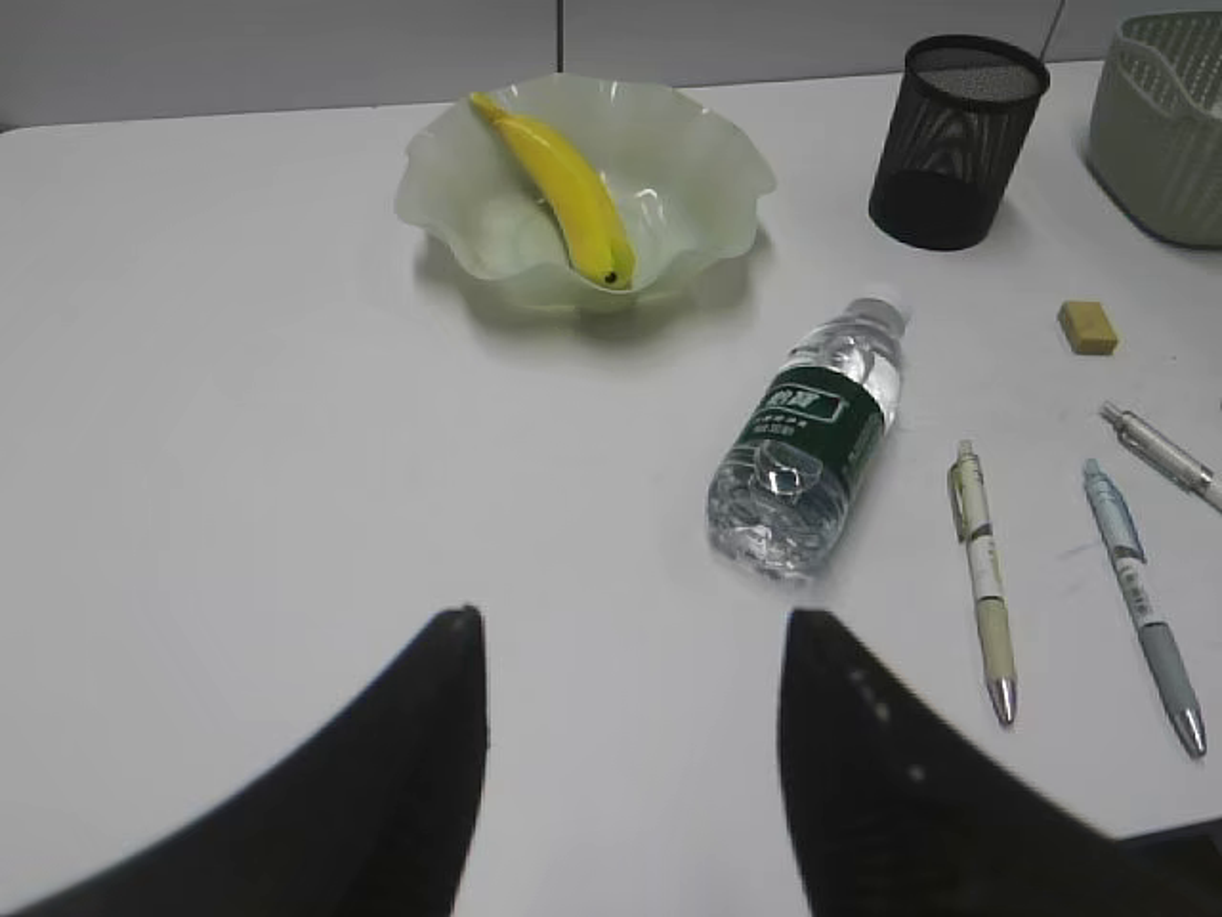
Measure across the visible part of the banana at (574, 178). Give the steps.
Physical size ≈ 3.6 cm
Endpoints: (540, 199), (593, 167)
Size in pixels = √((593 - 540)² + (199 - 167)²) = 62 px
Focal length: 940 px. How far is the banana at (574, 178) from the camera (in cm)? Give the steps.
Depth = focal length · physical size / size in pixels = 940 · 3.6 / 62 = 54.6 cm
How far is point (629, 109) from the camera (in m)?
0.601
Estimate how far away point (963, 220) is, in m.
0.572
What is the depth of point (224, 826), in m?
0.072
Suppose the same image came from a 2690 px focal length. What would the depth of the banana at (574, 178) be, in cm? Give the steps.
Depth = focal length · physical size / size in pixels = 2690 · 3.6 / 62 = 156.2 cm
